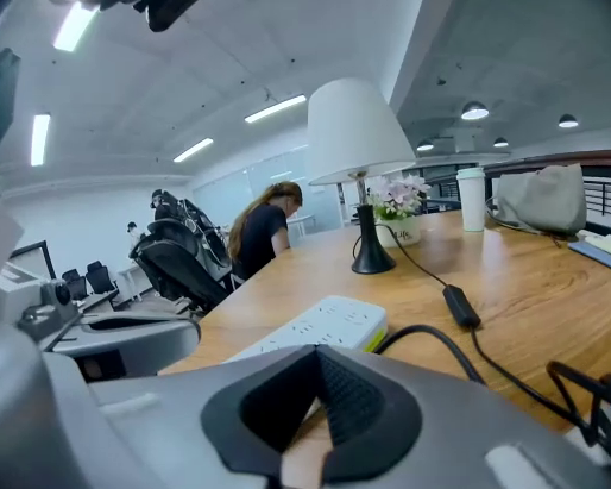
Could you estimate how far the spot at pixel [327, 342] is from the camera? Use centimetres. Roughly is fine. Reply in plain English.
From the lens, the spot at pixel [327, 342] is about 15 centimetres away.

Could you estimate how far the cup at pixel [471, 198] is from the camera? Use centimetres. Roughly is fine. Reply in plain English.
From the lens, the cup at pixel [471, 198] is about 40 centimetres away.

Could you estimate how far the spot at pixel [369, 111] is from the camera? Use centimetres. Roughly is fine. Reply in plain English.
From the lens, the spot at pixel [369, 111] is about 24 centimetres away.

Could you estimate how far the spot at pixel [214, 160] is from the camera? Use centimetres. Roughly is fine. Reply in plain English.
From the lens, the spot at pixel [214, 160] is about 451 centimetres away.

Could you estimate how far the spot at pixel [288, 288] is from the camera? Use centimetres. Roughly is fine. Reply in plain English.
From the lens, the spot at pixel [288, 288] is about 38 centimetres away.

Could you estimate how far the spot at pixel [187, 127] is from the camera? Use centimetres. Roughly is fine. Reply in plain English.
From the lens, the spot at pixel [187, 127] is about 356 centimetres away.

